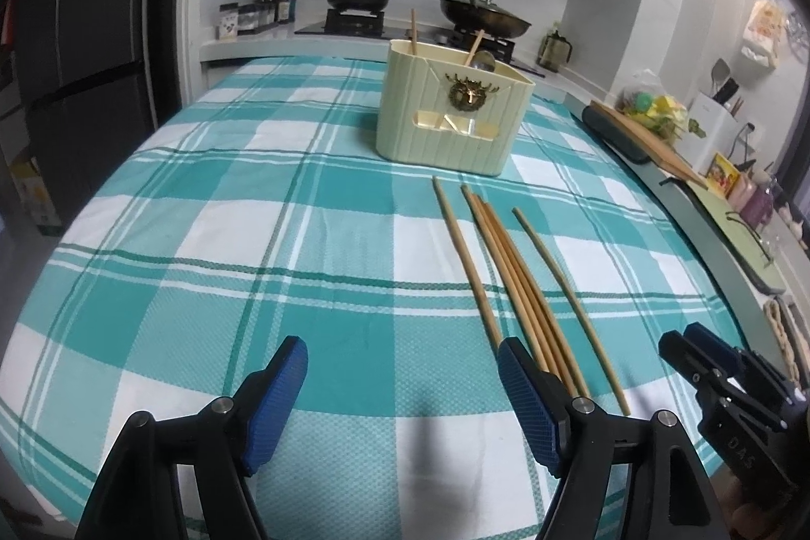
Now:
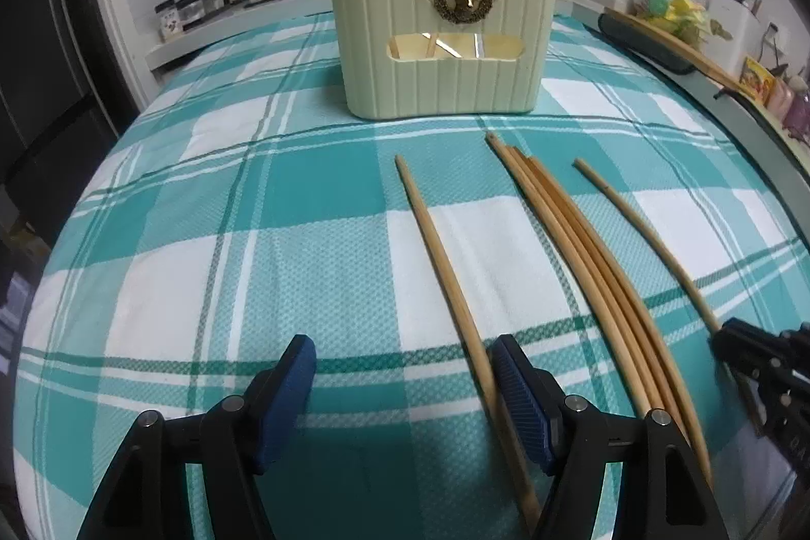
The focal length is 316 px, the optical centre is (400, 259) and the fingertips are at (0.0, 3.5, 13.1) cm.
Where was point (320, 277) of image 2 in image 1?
[350, 240]
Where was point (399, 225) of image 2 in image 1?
[400, 223]
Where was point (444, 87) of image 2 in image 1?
[441, 149]
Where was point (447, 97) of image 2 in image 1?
[442, 156]
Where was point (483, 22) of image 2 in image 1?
[476, 112]
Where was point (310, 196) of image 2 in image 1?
[347, 196]
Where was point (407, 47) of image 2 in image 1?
[424, 118]
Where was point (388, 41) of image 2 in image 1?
[414, 112]
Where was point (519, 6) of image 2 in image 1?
[502, 105]
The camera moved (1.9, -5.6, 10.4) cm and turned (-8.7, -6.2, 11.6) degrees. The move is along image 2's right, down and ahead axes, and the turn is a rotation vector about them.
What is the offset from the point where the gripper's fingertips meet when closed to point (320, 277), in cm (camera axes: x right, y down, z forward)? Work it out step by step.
Same point in image 1: (350, 240)
Lens distortion: small
Corrected for the turn = (350, 240) rotated by (8.7, 6.2, -11.6) degrees = (376, 199)
Disparity in y = 199 - 277 = -78 px
Pixels from centre = 199 - 259 = -60 px
Depth = (focal length * move down - pixels from centre * move ahead) / disparity = (316 * (-5.6) - (-60) * 10.4) / (-78) = (-1769.6 - (-624)) / (-78) = -1145.6 / (-78) = 14.7 cm
Right of the camera = (x - centre x) * depth / focal length = (320 - 400) * 14.7 / 316 = -3.7 cm
Down from the camera = (y - centre y) * depth / focal length = (277 - 259) * 14.7 / 316 = 0.8 cm
Offset = (right, down, depth) - fingertips = (-3.7, 0.8, 14.7) - (0.0, 3.5, 13.1) = (-3.7, -2.7, 1.6) cm
If I closed now, would that point be between the fingertips? no
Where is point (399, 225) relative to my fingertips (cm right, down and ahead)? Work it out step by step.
Same point in image 1: (400, 223)
Lens distortion: small
Corrected for the turn = (400, 223) rotated by (8.7, 6.2, -11.6) degrees = (422, 170)
Disparity in y = 170 - 225 = -55 px
Pixels from centre = 170 - 259 = -89 px
Depth = (focal length * move down - pixels from centre * move ahead) / disparity = (316 * (-5.6) - (-89) * 10.4) / (-55) = (-1769.6 - (-925.6)) / (-55) = -844 / (-55) = 15.3 cm
Right of the camera = (x - centre x) * depth / focal length = (399 - 400) * 15.3 / 316 = 0.0 cm
Down from the camera = (y - centre y) * depth / focal length = (225 - 259) * 15.3 / 316 = -1.6 cm
Offset = (right, down, depth) - fingertips = (0.0, -1.6, 15.3) - (0.0, 3.5, 13.1) = (0.0, -5.1, 2.2) cm
If I closed now, would that point be between the fingertips? no
